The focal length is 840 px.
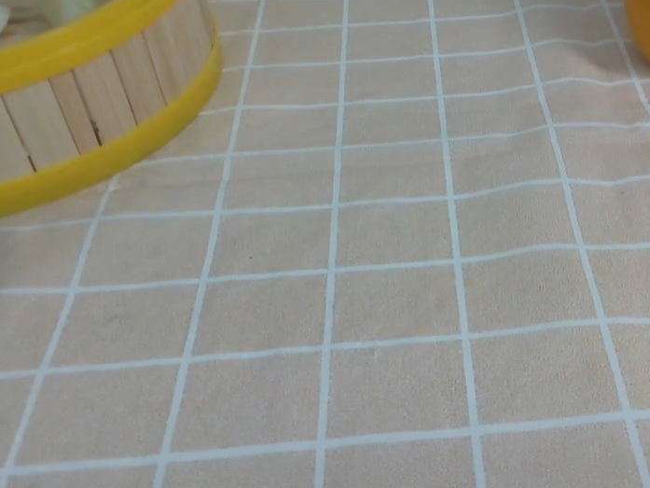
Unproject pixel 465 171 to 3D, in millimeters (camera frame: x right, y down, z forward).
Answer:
(60, -31, 358)

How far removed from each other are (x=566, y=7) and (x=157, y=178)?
23.5cm

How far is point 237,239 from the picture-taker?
0.348 meters

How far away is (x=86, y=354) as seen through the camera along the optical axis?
31.5cm

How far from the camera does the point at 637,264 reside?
0.987 feet

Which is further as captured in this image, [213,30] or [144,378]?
[213,30]

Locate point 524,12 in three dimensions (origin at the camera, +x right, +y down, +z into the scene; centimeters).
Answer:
(10.8, -12.6, 45.3)

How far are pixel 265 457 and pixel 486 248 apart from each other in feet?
0.381

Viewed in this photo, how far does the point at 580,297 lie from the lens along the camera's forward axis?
0.963 ft

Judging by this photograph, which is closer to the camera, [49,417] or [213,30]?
[49,417]

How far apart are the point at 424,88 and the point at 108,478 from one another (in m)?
0.233

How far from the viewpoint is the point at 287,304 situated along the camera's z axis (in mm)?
316

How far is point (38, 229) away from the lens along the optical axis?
373mm

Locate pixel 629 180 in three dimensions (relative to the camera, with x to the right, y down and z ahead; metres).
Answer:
(0.125, -0.027, 0.337)

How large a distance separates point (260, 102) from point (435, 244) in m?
0.138

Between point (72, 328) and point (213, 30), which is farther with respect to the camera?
point (213, 30)

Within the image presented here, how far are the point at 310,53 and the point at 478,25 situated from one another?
91 millimetres

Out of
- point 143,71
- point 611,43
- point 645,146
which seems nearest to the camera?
point 645,146

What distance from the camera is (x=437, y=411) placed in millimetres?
268

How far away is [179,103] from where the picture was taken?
1.329ft

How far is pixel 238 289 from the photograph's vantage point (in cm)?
32.6

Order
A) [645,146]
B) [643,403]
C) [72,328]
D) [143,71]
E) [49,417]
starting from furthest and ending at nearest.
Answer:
1. [143,71]
2. [645,146]
3. [72,328]
4. [49,417]
5. [643,403]

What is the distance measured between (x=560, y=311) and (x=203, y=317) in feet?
0.424
